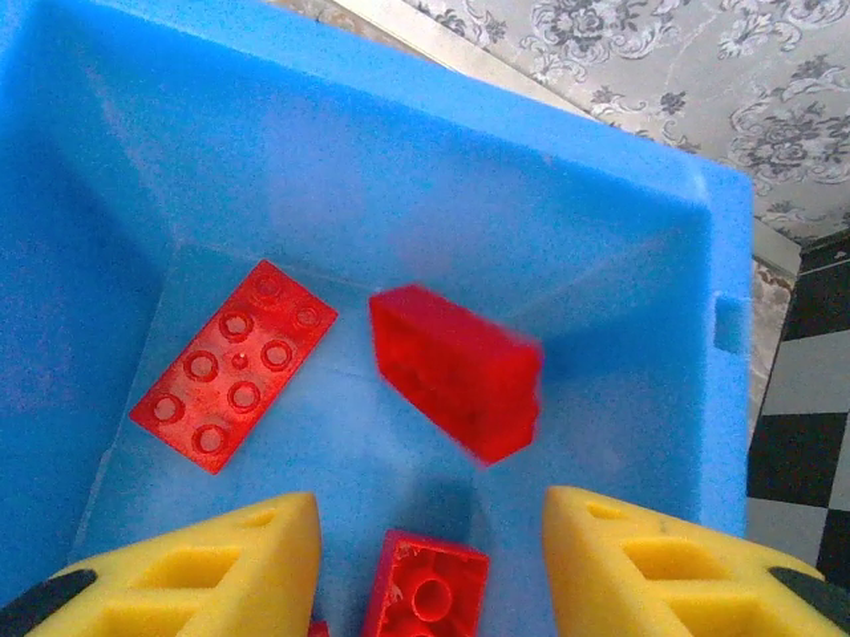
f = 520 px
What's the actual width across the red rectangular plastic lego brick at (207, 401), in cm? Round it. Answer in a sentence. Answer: A gripper closing on the red rectangular plastic lego brick at (207, 401) needs an opening of about 3 cm.
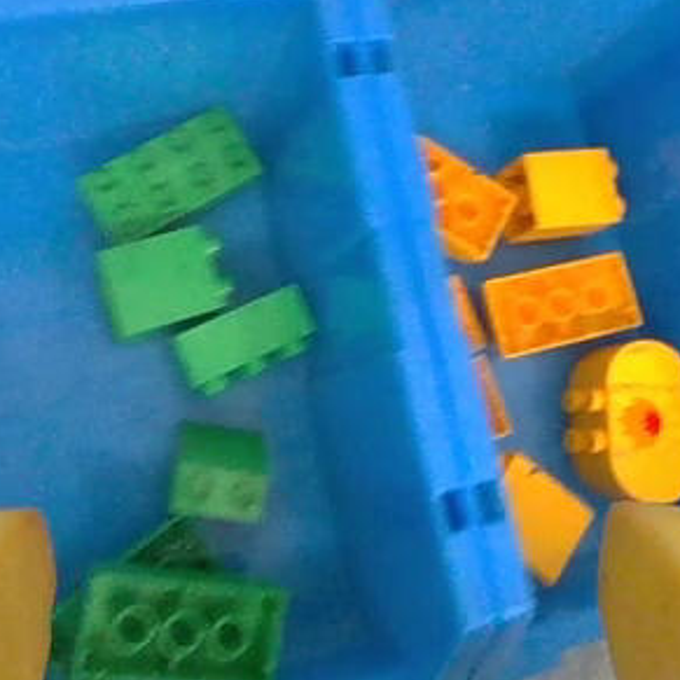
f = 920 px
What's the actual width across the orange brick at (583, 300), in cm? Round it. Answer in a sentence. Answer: A gripper closing on the orange brick at (583, 300) needs an opening of about 3 cm.
